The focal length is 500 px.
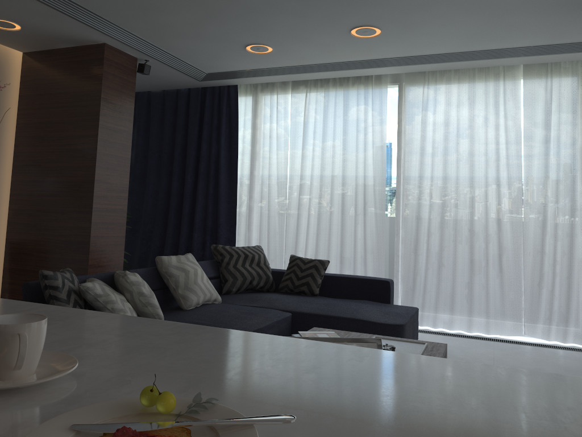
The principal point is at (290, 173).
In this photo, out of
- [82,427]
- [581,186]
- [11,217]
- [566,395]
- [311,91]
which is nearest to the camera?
[82,427]

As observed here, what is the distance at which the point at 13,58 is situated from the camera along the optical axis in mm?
5047

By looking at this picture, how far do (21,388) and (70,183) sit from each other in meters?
4.24

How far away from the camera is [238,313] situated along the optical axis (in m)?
3.61

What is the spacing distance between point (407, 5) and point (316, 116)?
7.09ft

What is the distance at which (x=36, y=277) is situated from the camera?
4.64 meters

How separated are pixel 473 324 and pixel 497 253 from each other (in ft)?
2.30

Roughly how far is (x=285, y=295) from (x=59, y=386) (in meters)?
3.81

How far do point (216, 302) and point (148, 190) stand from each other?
2.65 meters

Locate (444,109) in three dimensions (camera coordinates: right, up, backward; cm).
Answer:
(153, 64, -502)

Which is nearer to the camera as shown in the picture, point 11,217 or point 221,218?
point 11,217

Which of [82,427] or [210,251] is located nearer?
[82,427]

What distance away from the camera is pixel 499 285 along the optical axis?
15.3 ft

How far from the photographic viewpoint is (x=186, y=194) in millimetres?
5980

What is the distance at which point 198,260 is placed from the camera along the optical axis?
5.90 m

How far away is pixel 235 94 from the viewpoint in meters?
5.94

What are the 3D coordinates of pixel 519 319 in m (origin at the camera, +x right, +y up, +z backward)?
(2.09, -1.34, -4.60)

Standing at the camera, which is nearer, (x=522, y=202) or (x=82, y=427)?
(x=82, y=427)

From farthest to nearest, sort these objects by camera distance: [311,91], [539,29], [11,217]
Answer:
[311,91] > [11,217] > [539,29]

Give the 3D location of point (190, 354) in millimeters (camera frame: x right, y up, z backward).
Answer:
(-180, -324, -899)

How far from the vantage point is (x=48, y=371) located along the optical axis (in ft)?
2.48

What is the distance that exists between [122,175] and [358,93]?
2.58 metres

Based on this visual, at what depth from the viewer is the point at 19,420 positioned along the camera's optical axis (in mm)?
590
